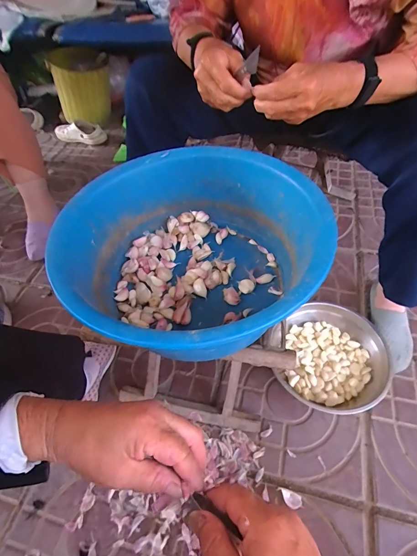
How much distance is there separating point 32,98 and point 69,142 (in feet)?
0.784

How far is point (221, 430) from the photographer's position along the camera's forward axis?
24.95 inches

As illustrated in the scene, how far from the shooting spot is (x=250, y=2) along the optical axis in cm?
59.9

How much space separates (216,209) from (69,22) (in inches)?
27.28

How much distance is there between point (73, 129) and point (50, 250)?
1.036 meters

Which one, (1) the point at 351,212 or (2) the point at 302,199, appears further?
(1) the point at 351,212

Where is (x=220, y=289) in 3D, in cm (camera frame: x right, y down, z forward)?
(1.9, 1.8, 48.3)

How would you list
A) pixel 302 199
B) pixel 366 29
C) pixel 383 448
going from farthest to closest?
pixel 383 448 > pixel 366 29 > pixel 302 199

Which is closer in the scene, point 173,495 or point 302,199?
point 173,495

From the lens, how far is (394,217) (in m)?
0.571

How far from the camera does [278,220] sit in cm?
48.5

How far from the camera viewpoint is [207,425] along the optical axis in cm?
63.7

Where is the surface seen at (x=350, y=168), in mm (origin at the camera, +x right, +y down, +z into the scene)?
(525, -405, 1150)

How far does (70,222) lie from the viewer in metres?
0.416

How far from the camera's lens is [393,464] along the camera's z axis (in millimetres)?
587

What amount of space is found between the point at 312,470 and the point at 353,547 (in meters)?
0.120

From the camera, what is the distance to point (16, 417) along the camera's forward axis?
0.238 m

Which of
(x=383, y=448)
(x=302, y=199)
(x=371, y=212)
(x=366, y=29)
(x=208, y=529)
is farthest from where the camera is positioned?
(x=371, y=212)

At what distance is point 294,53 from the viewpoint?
0.584 m

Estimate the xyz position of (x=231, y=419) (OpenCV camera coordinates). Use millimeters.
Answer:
(47, 285, 626)

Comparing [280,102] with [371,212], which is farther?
[371,212]

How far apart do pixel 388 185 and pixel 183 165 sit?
0.362 meters

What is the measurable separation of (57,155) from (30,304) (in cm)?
68.2
